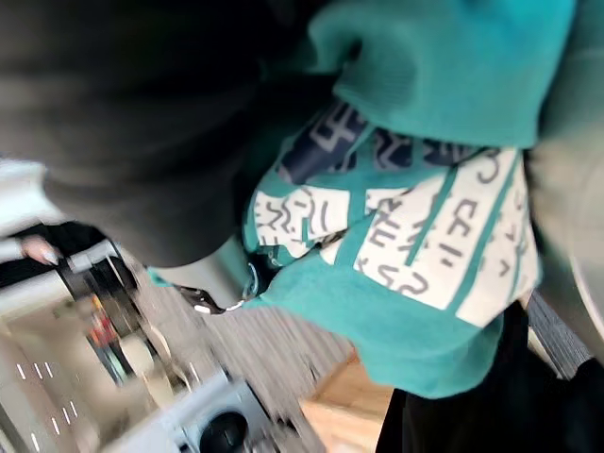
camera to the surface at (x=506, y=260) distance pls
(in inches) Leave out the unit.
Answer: 3.0
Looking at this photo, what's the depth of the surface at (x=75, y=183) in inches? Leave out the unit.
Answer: 2.8
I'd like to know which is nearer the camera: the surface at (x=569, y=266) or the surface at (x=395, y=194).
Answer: surface at (x=395, y=194)
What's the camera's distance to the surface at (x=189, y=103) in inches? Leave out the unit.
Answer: 2.4
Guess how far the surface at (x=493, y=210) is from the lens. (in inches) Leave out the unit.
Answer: 2.8
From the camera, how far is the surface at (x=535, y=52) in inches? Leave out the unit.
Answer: 2.9
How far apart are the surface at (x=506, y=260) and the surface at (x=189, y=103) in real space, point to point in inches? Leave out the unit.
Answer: 3.4
